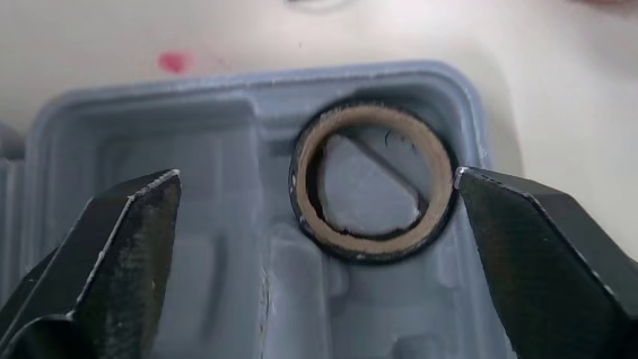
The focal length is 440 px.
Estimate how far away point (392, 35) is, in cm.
13.8
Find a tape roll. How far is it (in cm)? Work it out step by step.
Position in the image: (358, 247)
Edges: (289, 182), (452, 182)
Size in pixels = 452 - 289 = 163 px
Real size ≈ 4.2 cm
Distance = focal length × real size / size in pixels = 440 × 4.2 / 163 = 11.3 cm
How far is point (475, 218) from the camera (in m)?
0.10
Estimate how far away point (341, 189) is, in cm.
11.9
